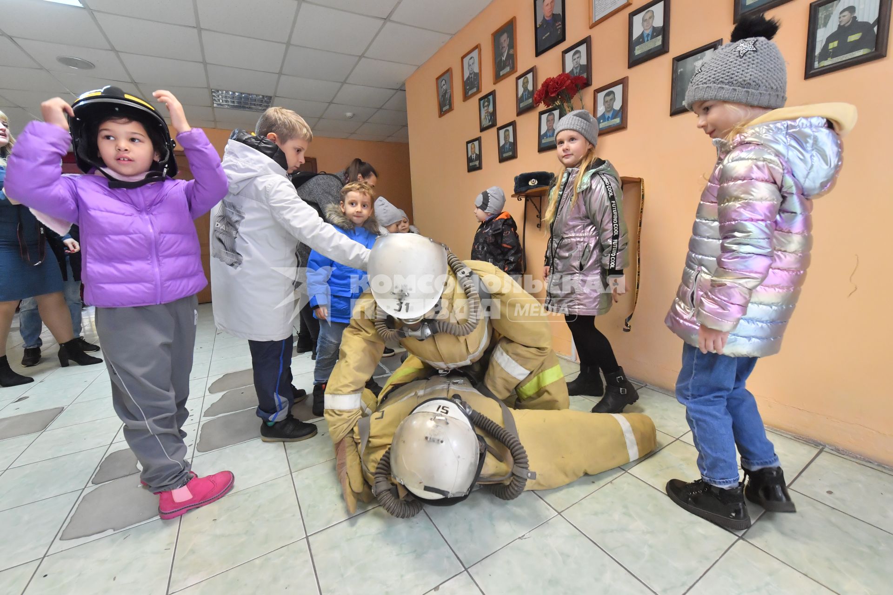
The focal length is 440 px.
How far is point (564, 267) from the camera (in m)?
1.607
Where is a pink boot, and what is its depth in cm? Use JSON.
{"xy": [195, 494], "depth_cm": 117.1}
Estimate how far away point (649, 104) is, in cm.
163.1
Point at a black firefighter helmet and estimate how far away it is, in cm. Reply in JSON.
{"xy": [124, 109], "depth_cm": 99.2}
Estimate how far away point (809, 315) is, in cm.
132.4
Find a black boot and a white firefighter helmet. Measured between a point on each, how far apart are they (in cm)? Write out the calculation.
Black boot: at (711, 502), depth ≈ 104.3 cm
White firefighter helmet: at (436, 451), depth ≈ 93.8 cm
Offset in the image plane ≈ 67.0 cm
Depth offset = 104.3 - 93.8 = 10.5 cm
Distance = √(offset in the image plane² + depth offset²) = √(67.0² + 10.5²) = 67.8 cm
